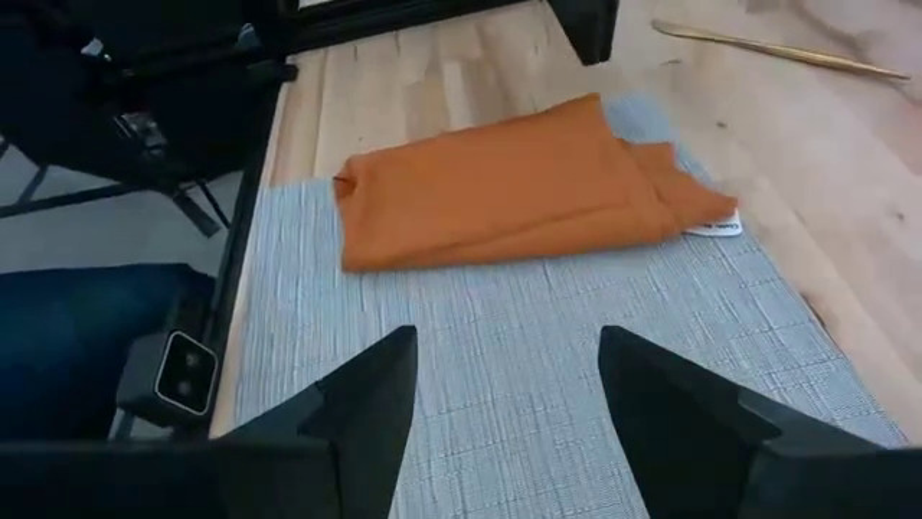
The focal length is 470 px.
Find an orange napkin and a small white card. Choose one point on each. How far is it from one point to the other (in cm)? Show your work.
Orange napkin: at (529, 186), depth ≈ 35.0 cm
Small white card: at (728, 228), depth ≈ 31.7 cm
Offset across the image ≈ 13.6 cm
Depth offset = 35.0 − 31.7 = 3.3 cm
Distance = √(offset across the image² + depth offset²) = √(13.6² + 3.3²) = 14.0 cm
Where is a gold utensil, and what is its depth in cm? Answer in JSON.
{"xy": [817, 58], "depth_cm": 40.0}
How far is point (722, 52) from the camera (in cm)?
43.3
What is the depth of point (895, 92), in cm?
36.8
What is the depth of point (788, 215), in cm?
31.8
